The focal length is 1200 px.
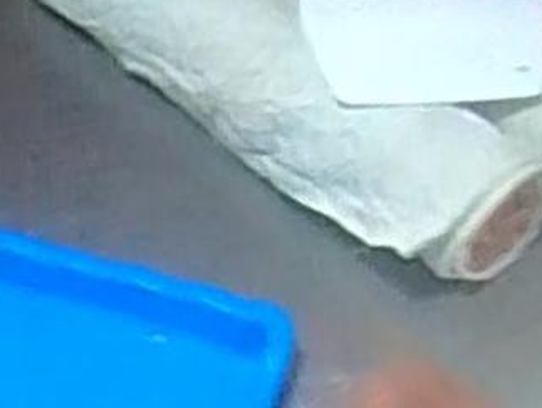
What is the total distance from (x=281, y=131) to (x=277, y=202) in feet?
0.143

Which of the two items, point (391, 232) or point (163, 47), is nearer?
point (391, 232)

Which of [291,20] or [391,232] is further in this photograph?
[291,20]

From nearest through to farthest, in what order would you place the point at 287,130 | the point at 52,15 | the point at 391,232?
the point at 391,232 < the point at 287,130 < the point at 52,15

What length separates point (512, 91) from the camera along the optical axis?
27.07 inches

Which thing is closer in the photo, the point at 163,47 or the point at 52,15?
the point at 163,47

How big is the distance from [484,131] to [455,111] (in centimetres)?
2.5

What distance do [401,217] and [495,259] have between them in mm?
69

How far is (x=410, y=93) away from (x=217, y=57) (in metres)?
0.139

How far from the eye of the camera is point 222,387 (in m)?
0.693

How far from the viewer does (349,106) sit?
0.713 metres

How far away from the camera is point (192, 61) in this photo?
2.547 ft

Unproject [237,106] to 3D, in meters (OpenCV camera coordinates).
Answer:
(-0.021, -0.061, 0.752)

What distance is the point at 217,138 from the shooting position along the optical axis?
2.495ft

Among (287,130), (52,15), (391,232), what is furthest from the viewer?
(52,15)

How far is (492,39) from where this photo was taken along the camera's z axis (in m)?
0.711

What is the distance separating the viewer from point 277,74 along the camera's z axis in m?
0.742

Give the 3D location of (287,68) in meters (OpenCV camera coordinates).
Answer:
(0.010, -0.084, 0.741)

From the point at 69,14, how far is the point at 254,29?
0.181 m

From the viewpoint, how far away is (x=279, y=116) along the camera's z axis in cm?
73.0

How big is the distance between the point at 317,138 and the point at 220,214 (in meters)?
0.086

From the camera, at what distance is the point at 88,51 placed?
2.863ft

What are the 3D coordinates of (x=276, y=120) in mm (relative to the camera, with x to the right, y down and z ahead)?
(3, -51, 731)
